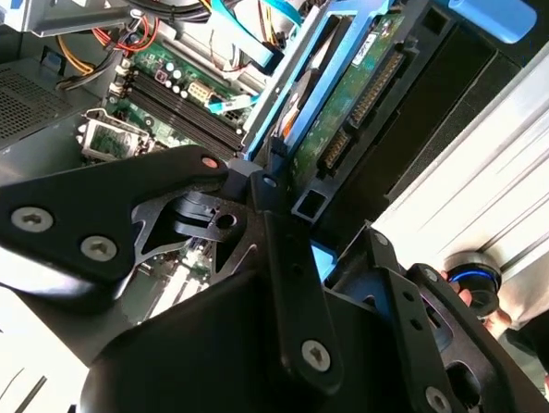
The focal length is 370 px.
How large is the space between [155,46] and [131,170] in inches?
12.42

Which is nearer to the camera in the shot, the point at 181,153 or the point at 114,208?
the point at 114,208

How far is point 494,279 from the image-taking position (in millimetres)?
422

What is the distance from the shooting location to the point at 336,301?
0.09m

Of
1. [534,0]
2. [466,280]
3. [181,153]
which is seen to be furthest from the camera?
[466,280]

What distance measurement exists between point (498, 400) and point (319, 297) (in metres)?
0.05

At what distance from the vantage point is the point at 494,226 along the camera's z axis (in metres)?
0.41

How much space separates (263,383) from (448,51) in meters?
0.10

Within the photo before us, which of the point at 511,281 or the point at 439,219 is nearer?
the point at 439,219

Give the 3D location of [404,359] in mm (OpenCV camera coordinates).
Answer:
(27, 31, 75)

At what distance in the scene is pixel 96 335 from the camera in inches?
2.61

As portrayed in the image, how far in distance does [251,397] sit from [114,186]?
55mm

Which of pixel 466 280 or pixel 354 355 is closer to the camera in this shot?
pixel 354 355

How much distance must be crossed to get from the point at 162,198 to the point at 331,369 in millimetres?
57

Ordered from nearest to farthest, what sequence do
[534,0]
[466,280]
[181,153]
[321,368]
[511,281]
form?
[321,368] → [181,153] → [534,0] → [466,280] → [511,281]

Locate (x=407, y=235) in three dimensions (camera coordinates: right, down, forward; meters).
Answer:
(0.160, 0.035, 0.440)

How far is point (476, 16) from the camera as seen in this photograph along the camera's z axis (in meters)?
0.09

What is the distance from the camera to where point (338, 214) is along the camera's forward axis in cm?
12.2

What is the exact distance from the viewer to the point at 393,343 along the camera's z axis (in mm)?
80

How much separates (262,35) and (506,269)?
0.39 metres

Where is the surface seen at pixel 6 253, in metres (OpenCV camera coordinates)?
(-0.045, 0.008, 0.062)

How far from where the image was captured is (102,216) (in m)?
0.08

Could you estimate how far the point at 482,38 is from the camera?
0.10m
